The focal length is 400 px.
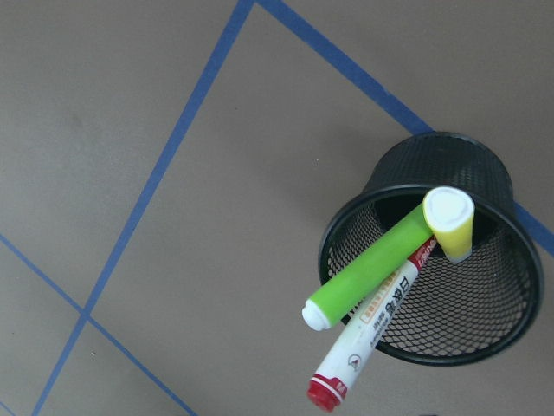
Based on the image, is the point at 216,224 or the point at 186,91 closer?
the point at 186,91

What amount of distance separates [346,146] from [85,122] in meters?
0.229

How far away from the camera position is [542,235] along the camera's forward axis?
0.765ft

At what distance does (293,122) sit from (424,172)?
0.376 ft

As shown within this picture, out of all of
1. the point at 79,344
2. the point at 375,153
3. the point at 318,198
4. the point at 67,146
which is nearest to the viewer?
the point at 375,153

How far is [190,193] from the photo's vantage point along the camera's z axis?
329 mm

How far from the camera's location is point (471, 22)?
0.207 m

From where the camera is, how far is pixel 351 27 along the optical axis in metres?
0.231

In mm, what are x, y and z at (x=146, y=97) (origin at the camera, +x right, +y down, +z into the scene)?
(-100, -86, 308)

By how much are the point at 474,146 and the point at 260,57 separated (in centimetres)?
14.1

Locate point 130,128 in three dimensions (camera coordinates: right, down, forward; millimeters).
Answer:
(-119, -66, 327)

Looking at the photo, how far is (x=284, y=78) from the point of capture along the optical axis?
258 millimetres

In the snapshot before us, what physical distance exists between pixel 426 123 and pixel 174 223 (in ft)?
0.721

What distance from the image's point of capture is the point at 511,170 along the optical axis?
227 mm

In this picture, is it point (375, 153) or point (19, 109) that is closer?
point (375, 153)

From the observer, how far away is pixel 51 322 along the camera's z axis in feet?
1.666

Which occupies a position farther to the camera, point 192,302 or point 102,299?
point 102,299

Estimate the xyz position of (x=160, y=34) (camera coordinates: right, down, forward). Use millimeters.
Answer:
(-82, -123, 281)

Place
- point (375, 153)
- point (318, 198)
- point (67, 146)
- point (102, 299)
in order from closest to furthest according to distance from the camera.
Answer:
point (375, 153) → point (318, 198) → point (67, 146) → point (102, 299)

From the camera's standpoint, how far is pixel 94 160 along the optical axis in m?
0.358

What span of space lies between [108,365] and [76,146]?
0.932 ft

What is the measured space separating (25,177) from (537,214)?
1.463ft

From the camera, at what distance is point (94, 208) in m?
0.384
